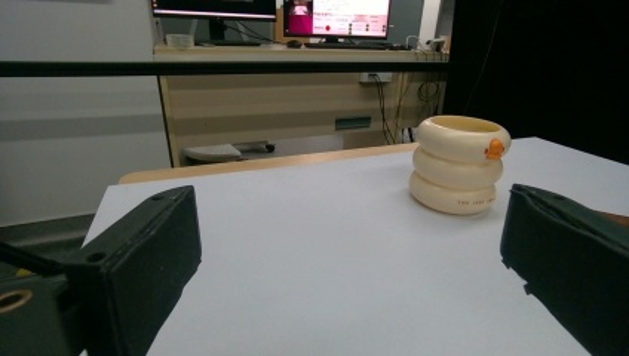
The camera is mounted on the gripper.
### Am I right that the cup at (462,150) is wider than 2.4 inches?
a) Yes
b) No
a)

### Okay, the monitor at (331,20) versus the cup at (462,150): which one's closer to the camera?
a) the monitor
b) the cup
b)

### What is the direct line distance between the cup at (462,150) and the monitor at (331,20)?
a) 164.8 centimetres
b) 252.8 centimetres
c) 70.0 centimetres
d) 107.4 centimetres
a)

